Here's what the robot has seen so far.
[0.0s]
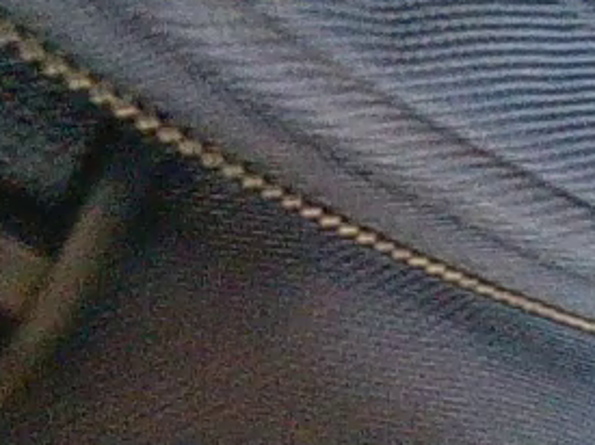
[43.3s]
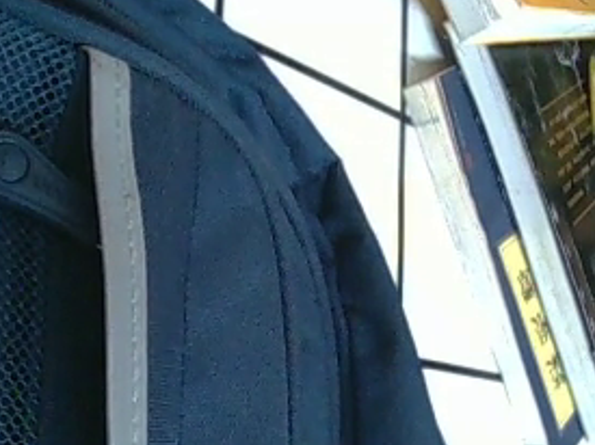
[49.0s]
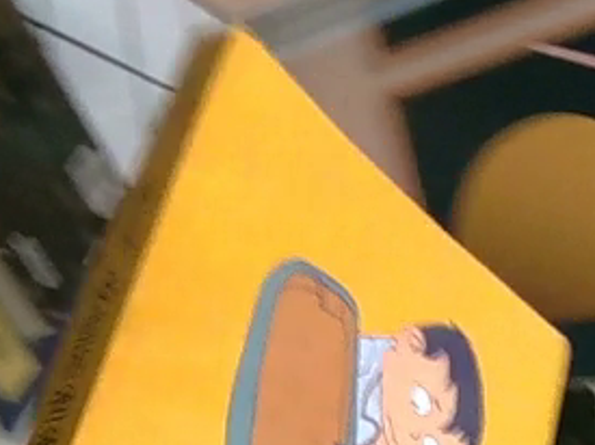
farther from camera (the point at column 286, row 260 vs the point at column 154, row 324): the point at column 286, row 260
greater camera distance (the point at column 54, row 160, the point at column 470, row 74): the point at column 470, row 74
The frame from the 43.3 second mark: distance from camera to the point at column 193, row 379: 0.183 meters
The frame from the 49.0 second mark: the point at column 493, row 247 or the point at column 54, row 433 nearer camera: the point at column 54, row 433
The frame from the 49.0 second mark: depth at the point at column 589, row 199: 0.750 meters
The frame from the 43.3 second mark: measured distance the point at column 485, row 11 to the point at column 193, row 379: 0.217 meters
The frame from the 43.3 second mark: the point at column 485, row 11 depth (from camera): 0.343 meters
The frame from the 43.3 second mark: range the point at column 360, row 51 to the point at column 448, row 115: 0.048 meters
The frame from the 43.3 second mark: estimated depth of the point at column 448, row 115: 0.367 meters
